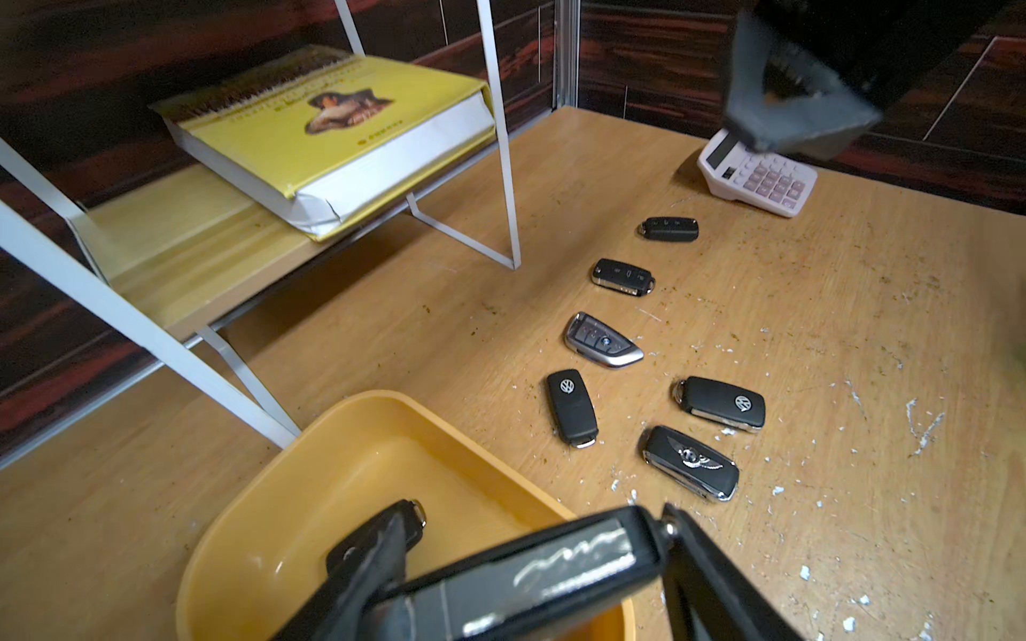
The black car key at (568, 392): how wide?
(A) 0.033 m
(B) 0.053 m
(A) 0.033 m
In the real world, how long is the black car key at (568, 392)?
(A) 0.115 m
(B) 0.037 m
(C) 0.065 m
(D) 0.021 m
(C) 0.065 m
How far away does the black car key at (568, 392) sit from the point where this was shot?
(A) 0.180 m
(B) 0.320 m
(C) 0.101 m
(B) 0.320 m
